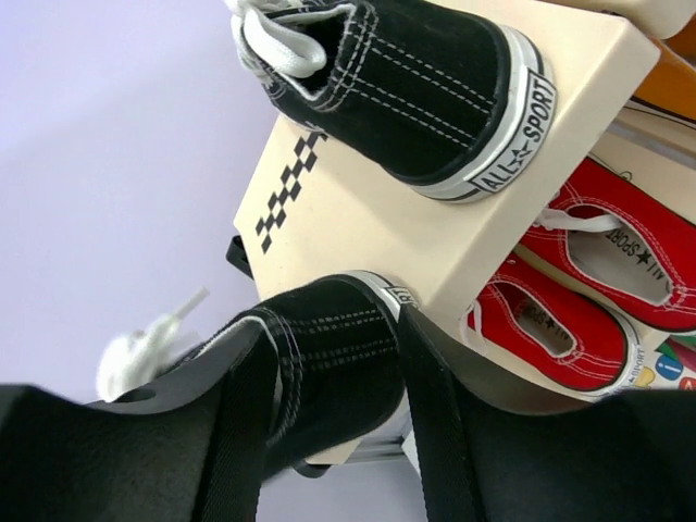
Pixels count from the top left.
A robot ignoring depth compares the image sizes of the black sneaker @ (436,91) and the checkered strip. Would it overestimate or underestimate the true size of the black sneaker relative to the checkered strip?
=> overestimate
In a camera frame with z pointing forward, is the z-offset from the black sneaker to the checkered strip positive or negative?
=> positive
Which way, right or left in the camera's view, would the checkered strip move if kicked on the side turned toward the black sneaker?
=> left
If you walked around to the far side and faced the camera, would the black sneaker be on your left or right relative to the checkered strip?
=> left
